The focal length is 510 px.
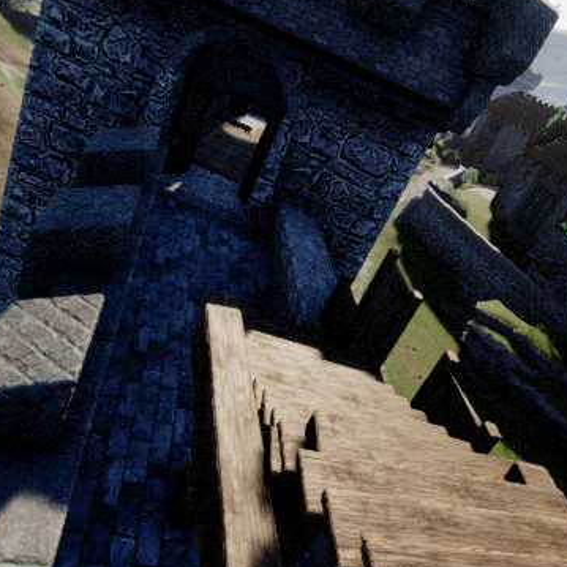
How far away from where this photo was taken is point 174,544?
6431 mm

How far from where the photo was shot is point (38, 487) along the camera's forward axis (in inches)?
206

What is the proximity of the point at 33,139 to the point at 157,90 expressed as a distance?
149 inches

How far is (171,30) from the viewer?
11.2m

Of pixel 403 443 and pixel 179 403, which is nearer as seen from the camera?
pixel 403 443

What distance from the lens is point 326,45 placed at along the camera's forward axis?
10436mm

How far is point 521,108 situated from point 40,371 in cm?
6252

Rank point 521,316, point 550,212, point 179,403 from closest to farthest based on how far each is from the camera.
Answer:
point 179,403 < point 521,316 < point 550,212

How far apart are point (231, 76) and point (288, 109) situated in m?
2.15

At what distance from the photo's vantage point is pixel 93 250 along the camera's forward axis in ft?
25.0

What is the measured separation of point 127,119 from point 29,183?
3509 millimetres

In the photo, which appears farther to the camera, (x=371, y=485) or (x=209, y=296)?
(x=209, y=296)

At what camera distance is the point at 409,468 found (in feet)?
9.71

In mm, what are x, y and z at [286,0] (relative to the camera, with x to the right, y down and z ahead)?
(68, -6095, 10097)

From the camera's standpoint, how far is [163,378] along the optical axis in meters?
8.24

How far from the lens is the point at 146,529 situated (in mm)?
6416

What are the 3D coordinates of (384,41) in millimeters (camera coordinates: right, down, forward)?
(2205, -5271, 10230)

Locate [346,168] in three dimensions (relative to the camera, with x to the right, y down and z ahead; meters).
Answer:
(1.60, -2.93, 12.30)

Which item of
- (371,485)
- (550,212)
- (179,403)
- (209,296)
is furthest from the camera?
(550,212)

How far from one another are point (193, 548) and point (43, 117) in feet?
35.8

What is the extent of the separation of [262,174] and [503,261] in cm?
2643

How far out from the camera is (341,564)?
215 centimetres

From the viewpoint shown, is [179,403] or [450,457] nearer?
[450,457]
